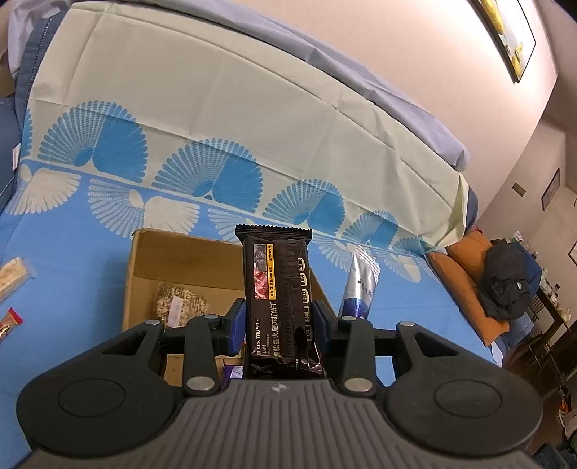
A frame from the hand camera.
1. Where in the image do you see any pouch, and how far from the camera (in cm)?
360,285, 20.9 centimetres
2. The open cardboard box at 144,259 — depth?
36.0 centimetres.
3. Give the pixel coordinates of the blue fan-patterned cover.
90,280
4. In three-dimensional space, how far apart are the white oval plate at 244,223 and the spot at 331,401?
No white oval plate visible.
